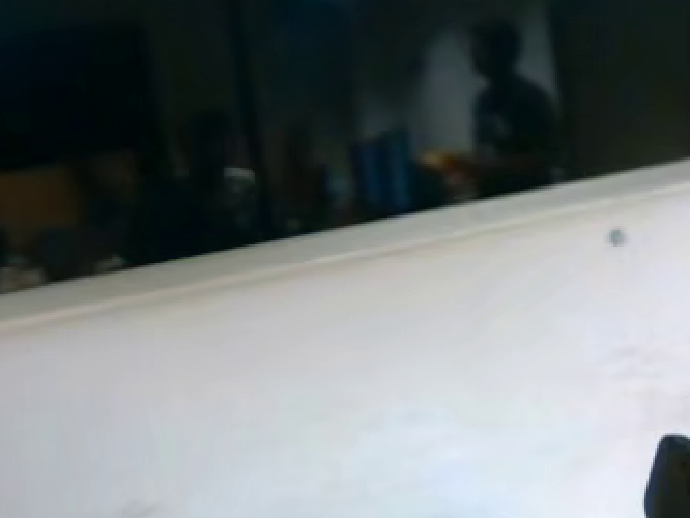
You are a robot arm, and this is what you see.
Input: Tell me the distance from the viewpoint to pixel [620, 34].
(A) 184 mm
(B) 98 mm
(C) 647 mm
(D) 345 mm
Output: (C)
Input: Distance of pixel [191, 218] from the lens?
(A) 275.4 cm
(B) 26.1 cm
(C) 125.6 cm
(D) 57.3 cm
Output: (D)
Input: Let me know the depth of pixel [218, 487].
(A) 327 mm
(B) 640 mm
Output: (B)
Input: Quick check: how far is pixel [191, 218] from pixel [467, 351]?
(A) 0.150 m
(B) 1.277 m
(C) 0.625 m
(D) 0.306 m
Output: (D)
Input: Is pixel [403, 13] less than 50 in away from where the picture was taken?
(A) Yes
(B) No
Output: (A)
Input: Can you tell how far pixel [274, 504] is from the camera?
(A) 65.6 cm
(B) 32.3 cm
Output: (A)
